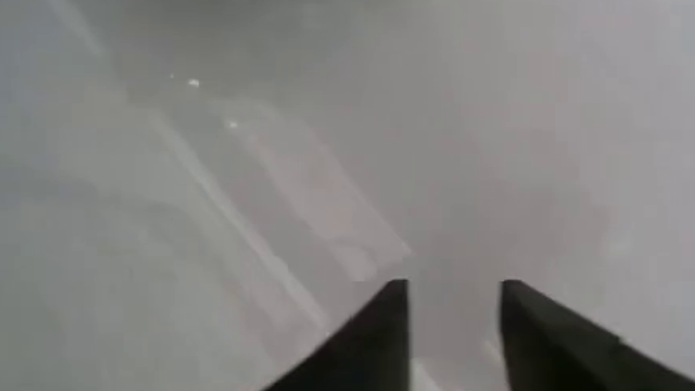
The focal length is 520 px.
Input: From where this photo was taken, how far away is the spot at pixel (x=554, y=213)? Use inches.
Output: approx. 10.6 in
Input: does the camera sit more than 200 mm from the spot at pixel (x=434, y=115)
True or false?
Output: true
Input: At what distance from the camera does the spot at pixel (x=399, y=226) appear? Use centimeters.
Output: approx. 28.2 cm
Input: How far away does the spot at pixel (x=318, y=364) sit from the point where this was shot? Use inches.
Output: approx. 2.8 in
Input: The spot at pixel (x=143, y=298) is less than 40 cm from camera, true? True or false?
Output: true
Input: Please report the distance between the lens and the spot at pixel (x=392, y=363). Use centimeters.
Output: approx. 7.4 cm
